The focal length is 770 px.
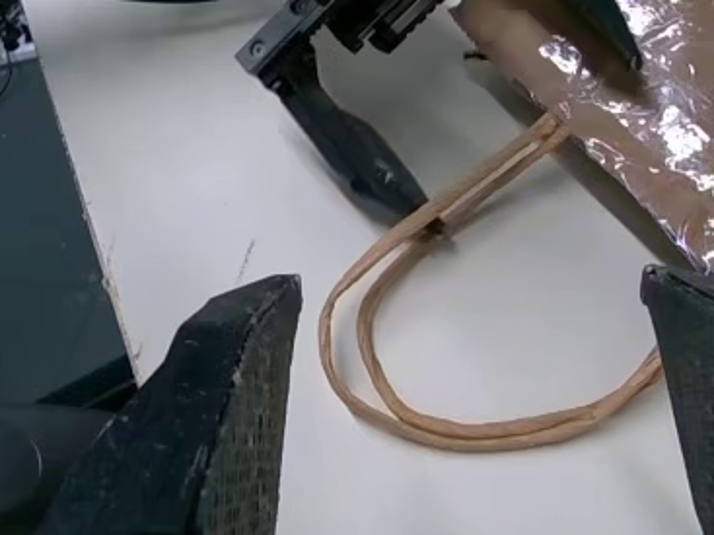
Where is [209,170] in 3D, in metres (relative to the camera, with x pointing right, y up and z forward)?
(-0.051, 0.034, 0.269)

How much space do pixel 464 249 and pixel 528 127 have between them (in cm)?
5.5

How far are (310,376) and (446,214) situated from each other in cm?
6.7

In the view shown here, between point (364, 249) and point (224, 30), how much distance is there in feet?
0.433

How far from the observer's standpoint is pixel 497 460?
196 mm

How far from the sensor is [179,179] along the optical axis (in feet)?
0.884

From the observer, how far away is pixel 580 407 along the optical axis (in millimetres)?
197

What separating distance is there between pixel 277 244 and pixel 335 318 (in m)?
0.034

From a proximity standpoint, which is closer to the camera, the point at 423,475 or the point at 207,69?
the point at 423,475

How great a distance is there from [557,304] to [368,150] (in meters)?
0.072

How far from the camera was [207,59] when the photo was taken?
1.001 feet

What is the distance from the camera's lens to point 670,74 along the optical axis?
0.217 meters

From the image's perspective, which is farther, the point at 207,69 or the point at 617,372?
the point at 207,69

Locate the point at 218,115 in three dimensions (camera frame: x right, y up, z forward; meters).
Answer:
(-0.051, 0.056, 0.285)

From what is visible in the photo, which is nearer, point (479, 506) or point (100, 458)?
point (100, 458)

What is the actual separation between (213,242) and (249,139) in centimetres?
4.6

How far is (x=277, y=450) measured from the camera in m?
0.089

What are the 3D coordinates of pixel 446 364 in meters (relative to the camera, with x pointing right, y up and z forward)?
(0.025, -0.027, 0.213)

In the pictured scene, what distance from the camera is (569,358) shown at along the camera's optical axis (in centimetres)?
20.8

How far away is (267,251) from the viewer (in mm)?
244

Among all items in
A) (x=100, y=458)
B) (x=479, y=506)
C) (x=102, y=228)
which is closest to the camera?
(x=100, y=458)

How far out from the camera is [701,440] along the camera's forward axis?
84mm

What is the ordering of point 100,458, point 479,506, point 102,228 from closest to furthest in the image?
point 100,458 < point 479,506 < point 102,228
